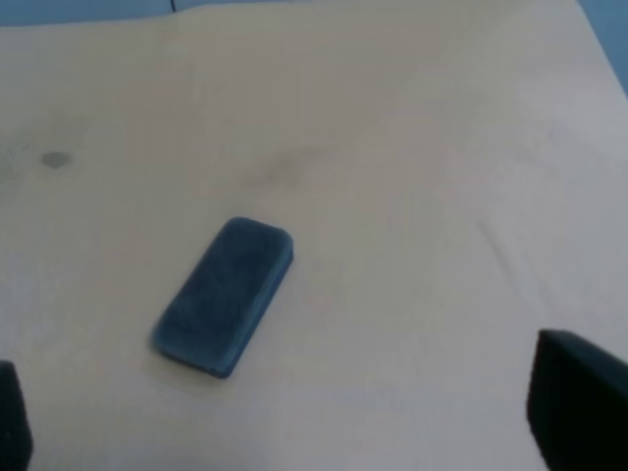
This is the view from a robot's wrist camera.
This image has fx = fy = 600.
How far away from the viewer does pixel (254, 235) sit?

roughly 43.3 cm

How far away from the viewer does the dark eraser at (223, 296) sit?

roughly 40.3 cm

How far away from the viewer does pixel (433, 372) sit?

roughly 38.6 cm

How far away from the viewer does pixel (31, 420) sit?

roughly 36.9 cm

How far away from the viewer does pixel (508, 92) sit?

roughly 53.8 cm

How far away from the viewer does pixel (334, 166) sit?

roughly 48.8 cm

